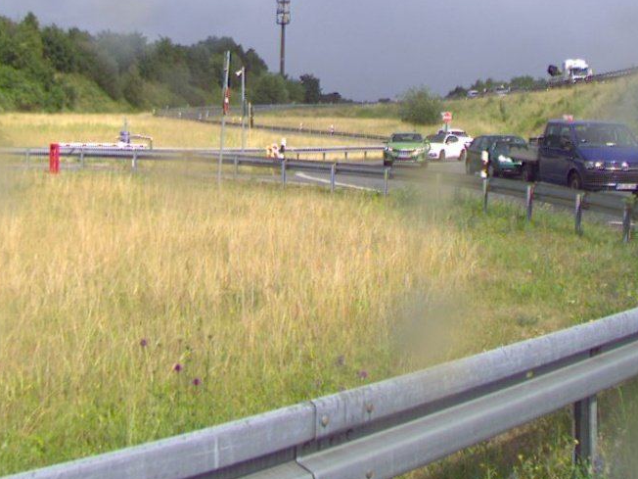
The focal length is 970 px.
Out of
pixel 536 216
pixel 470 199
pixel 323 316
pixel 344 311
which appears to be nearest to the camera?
pixel 323 316

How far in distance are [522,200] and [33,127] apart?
2398 inches

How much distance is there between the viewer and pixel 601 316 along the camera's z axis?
9.69m

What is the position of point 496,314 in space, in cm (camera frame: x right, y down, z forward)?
(172, 70, 989)

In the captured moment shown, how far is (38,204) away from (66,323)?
15688 mm

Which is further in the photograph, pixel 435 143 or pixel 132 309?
pixel 435 143

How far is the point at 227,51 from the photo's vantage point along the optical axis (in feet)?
91.0

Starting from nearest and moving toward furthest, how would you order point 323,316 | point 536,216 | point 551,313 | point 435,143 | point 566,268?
1. point 323,316
2. point 551,313
3. point 566,268
4. point 536,216
5. point 435,143

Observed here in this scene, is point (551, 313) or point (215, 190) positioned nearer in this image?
point (551, 313)

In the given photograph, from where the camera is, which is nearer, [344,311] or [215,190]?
[344,311]

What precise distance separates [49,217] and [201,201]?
4004 mm

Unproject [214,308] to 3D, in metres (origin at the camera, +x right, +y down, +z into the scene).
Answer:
(-1.05, 0.64, 9.61)

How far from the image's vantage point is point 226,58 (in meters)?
27.7

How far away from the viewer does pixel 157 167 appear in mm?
31356

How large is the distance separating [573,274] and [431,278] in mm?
1989

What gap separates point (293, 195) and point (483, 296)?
15.1m

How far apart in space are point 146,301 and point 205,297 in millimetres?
951

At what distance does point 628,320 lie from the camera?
945cm

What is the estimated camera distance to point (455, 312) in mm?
9826

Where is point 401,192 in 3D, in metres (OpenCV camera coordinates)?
(1.95, -1.12, 23.62)

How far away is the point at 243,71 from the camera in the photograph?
121ft

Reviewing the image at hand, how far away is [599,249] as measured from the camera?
48.4 feet

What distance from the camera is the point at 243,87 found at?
37017mm
